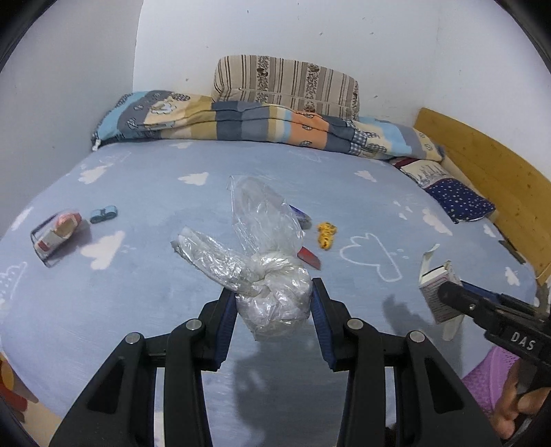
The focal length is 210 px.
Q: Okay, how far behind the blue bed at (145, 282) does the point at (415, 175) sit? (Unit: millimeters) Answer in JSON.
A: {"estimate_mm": 563}
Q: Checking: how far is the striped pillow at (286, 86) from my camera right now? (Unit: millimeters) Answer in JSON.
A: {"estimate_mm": 880}
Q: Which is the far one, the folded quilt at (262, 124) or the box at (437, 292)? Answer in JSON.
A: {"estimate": "folded quilt"}
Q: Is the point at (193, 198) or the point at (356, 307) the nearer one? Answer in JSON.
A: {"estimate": "point at (356, 307)"}
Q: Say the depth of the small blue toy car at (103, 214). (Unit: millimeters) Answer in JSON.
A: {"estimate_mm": 321}
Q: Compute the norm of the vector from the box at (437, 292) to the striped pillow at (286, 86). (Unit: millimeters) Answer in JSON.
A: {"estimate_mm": 1071}
